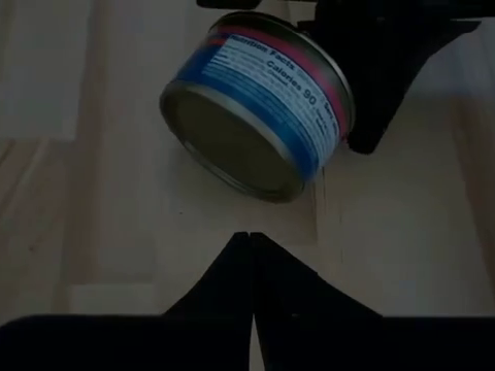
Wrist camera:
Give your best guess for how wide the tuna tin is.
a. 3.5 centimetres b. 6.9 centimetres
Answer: b
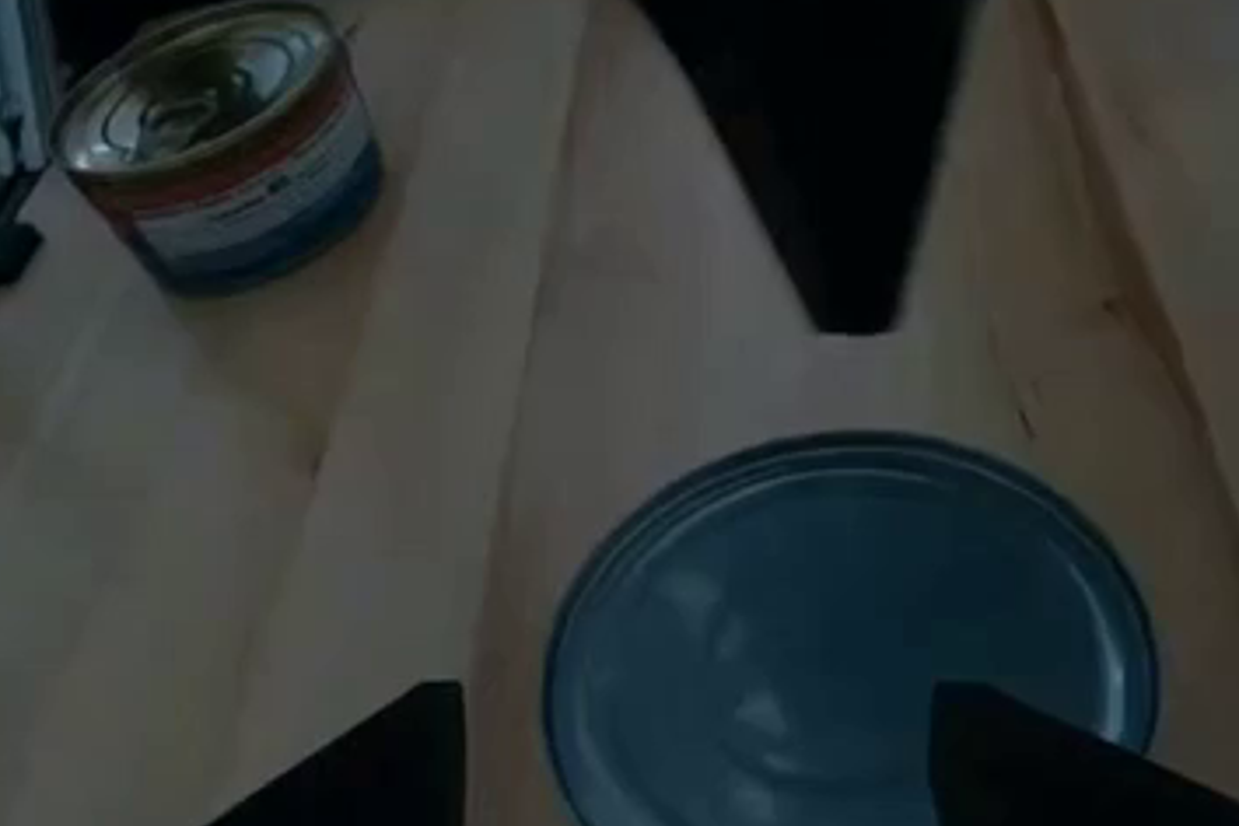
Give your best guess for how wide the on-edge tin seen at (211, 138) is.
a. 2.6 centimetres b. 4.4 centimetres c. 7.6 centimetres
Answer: c
